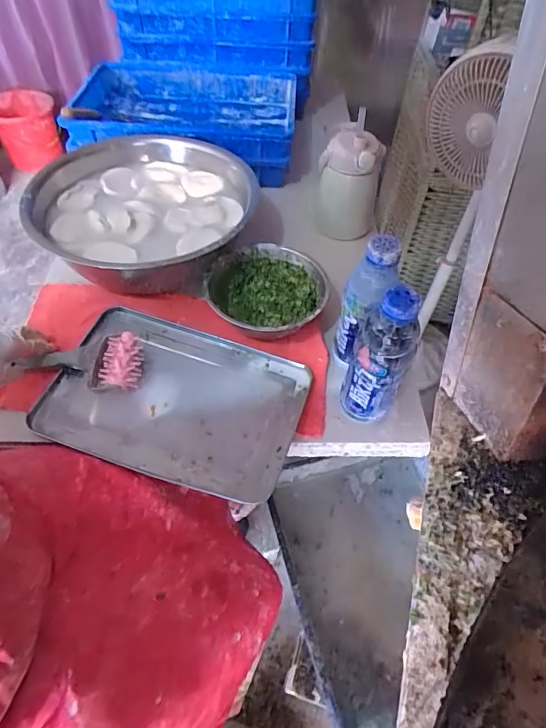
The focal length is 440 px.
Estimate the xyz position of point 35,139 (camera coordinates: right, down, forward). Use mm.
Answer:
(-1217, -1151, 2272)

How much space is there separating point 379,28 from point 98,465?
2439 millimetres

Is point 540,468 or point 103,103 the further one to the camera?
point 103,103

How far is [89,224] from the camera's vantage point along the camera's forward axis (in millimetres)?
758

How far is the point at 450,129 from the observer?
2.925ft

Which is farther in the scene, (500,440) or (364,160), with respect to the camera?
(364,160)

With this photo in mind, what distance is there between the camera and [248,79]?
1.065 meters

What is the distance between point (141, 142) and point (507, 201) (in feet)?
2.430

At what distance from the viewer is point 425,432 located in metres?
0.619

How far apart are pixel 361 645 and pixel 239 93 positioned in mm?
1196

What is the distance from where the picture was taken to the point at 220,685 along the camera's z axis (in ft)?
1.510

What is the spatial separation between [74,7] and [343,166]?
2209 millimetres

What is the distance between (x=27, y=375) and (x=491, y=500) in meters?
0.605

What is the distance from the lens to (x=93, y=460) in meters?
0.547

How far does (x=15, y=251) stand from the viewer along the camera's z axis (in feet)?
6.659

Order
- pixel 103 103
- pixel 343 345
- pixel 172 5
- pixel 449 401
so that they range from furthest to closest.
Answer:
1. pixel 103 103
2. pixel 172 5
3. pixel 343 345
4. pixel 449 401

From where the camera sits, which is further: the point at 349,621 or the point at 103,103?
the point at 103,103

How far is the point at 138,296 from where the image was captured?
0.743 metres

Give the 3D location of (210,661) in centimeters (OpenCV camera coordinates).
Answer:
(-6.4, 30.5, 45.3)

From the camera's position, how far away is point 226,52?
1.058m

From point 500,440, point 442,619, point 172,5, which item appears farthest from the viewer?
point 172,5

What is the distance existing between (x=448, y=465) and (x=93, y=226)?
2.171 ft

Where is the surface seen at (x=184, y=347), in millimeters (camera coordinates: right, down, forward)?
(-136, -26, 683)
